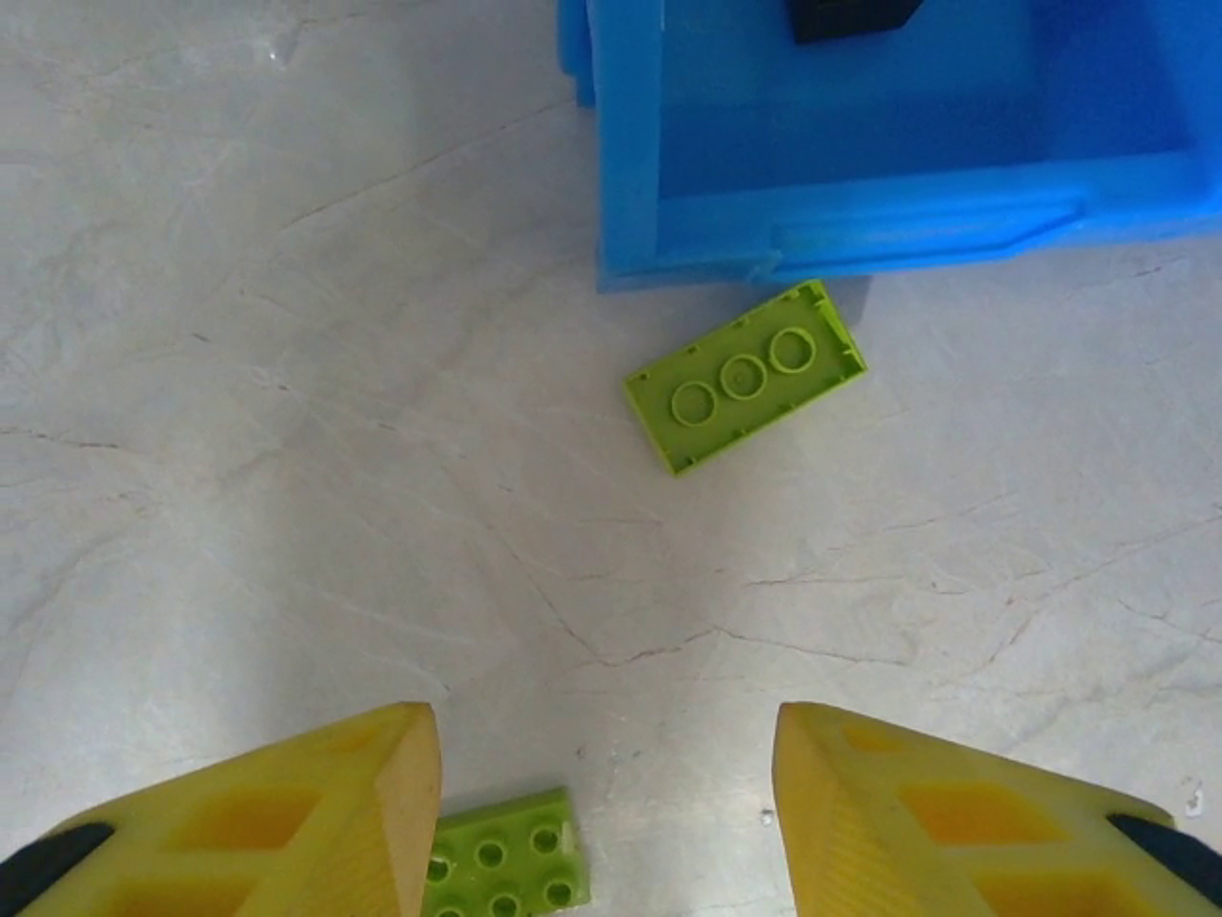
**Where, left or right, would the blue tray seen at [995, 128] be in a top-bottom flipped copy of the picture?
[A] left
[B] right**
B

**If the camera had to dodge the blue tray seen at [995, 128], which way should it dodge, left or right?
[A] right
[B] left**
B

